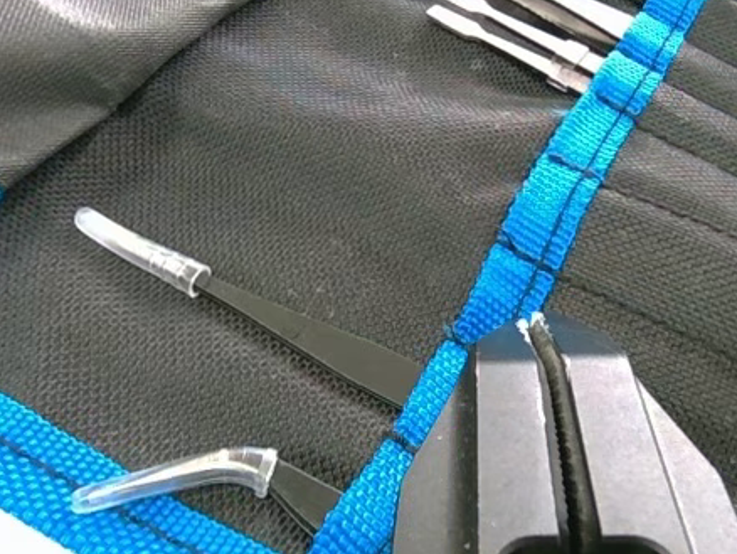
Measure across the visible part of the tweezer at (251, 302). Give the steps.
Actual span ≈ 6.5 cm
Endpoints: (79, 210), (412, 388)
Apparent span = √((412 − 79)² + (388 − 210)²) = 378 px
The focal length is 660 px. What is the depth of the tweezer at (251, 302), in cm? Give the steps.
Distance = focal length × actual span ÷ apparent span = 660 × 6.5 ÷ 378 = 11.3 cm
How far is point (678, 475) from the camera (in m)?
0.064
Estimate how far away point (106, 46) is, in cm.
12.4
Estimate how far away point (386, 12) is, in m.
0.148
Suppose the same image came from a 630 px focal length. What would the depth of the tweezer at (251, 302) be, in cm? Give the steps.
Distance = focal length × actual span ÷ apparent span = 630 × 6.5 ÷ 378 = 10.8 cm
